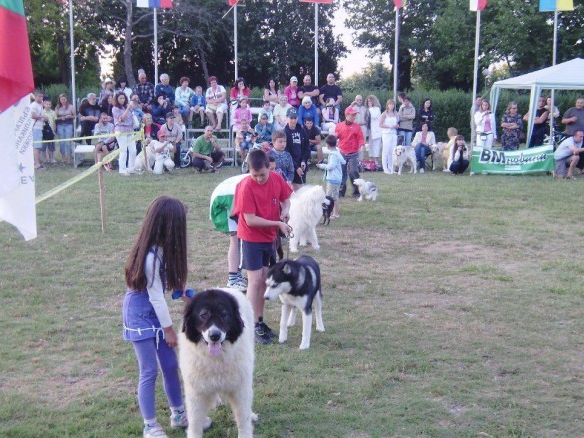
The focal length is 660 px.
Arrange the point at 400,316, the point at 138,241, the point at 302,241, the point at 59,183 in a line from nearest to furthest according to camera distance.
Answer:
the point at 138,241 < the point at 400,316 < the point at 302,241 < the point at 59,183

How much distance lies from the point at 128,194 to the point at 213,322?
1036 centimetres

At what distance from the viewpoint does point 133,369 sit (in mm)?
5382

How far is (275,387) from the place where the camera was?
16.7 feet

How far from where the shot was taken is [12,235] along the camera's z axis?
10.2 metres

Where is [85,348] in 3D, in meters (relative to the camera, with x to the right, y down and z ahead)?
(-1.82, 1.14, 5.84)

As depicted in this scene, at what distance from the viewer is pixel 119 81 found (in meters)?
19.7

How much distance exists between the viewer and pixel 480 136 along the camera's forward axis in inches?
771

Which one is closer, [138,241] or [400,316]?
[138,241]

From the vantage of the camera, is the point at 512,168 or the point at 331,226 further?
the point at 512,168

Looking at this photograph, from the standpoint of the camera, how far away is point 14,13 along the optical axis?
378cm

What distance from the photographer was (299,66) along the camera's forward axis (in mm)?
40938

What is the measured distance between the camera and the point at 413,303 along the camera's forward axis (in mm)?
7252

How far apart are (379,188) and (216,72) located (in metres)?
27.5

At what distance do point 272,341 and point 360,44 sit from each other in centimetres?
4410

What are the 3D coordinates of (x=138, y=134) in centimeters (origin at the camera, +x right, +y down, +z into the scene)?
(-326, -179, 1406)

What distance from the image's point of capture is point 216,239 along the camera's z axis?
10102 millimetres

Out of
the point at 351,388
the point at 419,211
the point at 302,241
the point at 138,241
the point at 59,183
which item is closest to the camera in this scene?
the point at 138,241

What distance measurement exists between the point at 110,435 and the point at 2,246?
237 inches

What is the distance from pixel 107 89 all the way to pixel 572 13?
30091 millimetres

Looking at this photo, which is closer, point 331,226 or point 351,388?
point 351,388

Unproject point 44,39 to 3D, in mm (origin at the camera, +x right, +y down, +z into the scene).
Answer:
(-13408, -9724, 35832)

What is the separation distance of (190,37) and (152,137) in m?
20.7
